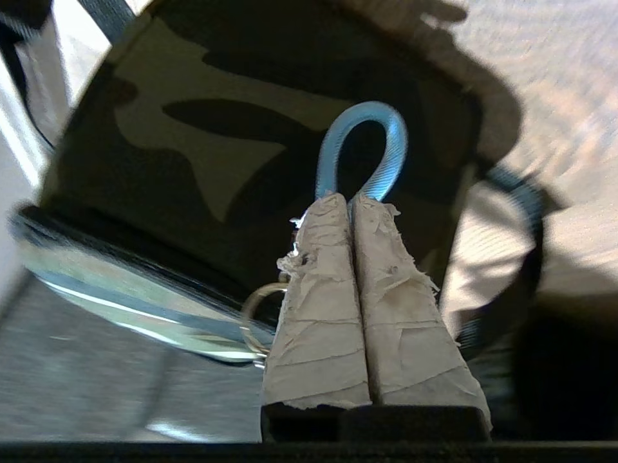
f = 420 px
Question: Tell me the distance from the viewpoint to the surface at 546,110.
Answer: Roughly 24.2cm

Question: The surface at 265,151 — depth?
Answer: Roughly 19.0cm

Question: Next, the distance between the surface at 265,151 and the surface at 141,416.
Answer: Roughly 64.3cm

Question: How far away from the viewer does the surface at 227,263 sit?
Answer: Roughly 16.9cm

